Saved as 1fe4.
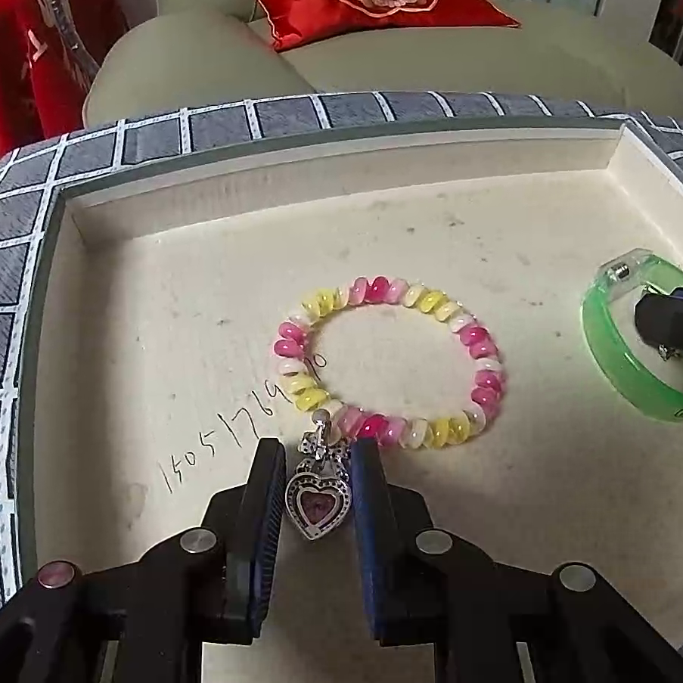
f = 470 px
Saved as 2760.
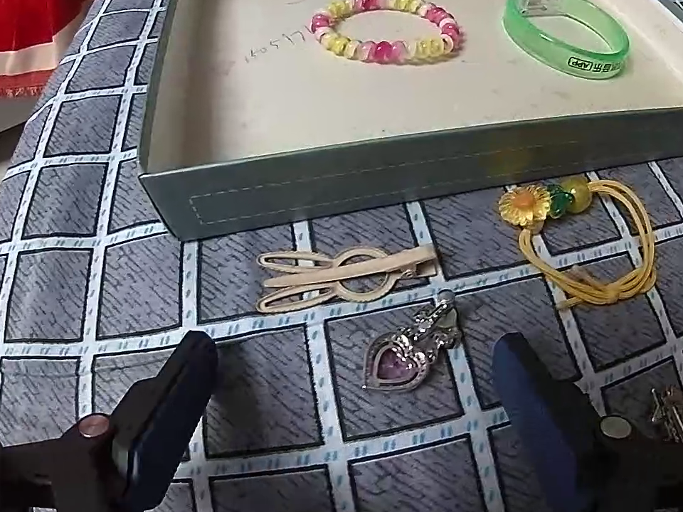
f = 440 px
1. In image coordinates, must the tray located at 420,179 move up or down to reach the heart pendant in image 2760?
down
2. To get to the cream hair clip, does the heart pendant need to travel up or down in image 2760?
up
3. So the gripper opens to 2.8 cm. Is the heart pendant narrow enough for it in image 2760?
yes
